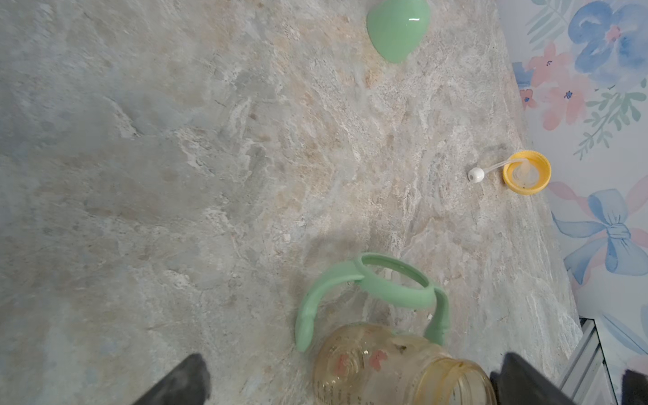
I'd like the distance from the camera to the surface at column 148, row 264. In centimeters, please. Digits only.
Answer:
19
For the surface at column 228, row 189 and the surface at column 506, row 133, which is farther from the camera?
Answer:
surface at column 506, row 133
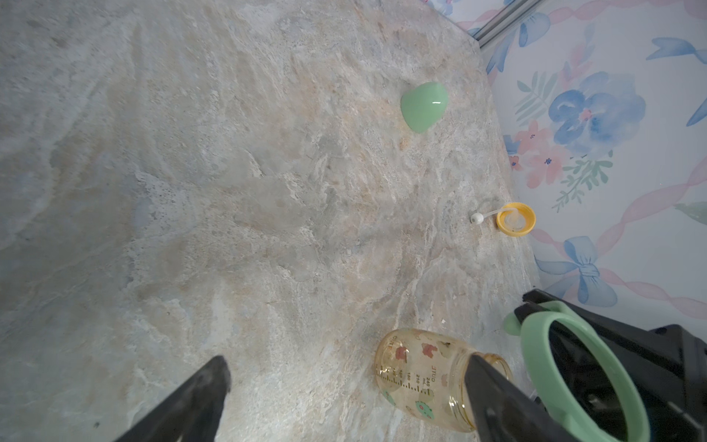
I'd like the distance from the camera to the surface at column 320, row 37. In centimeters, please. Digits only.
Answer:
30
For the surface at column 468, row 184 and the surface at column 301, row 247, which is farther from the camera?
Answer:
surface at column 468, row 184
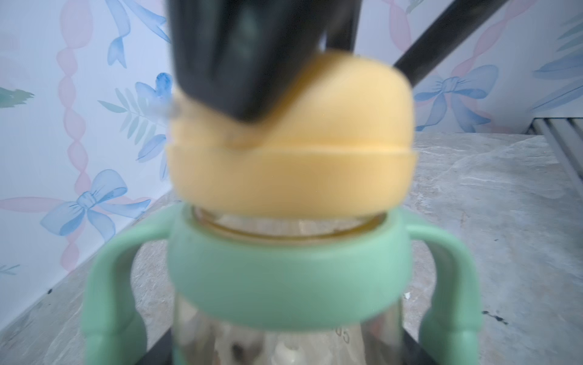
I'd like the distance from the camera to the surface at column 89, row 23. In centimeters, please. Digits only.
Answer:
38
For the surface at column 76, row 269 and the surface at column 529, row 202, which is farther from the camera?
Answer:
surface at column 76, row 269
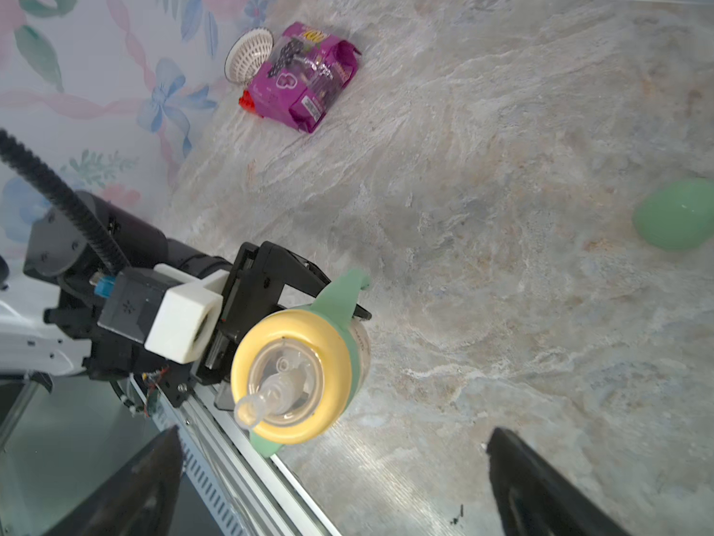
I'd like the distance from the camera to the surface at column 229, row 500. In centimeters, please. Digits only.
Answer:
45
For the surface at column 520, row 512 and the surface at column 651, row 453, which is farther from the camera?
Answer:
surface at column 651, row 453
